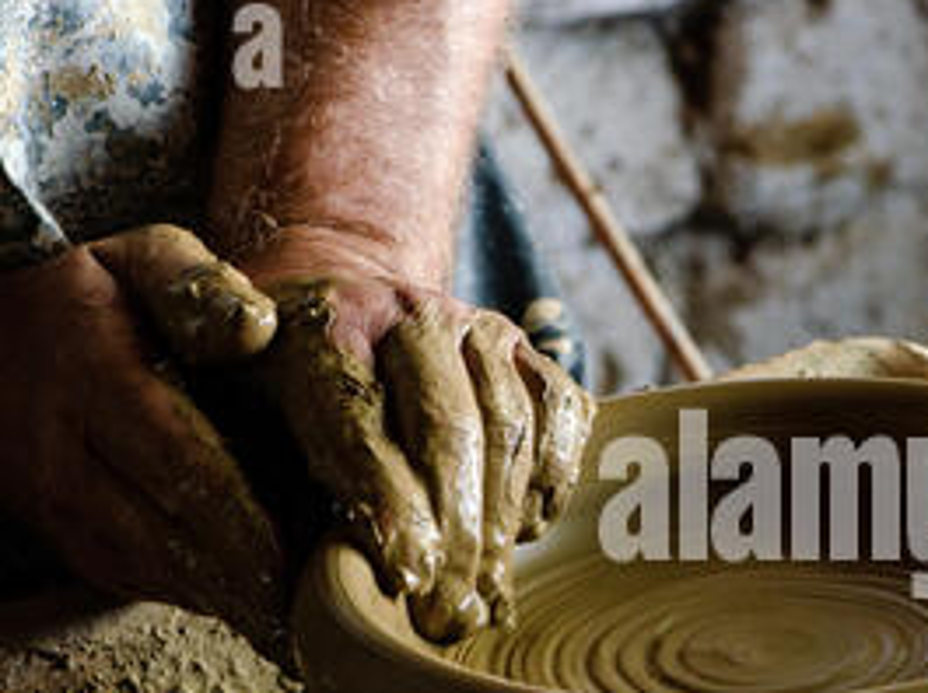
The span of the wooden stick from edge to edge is 0.01 metres.
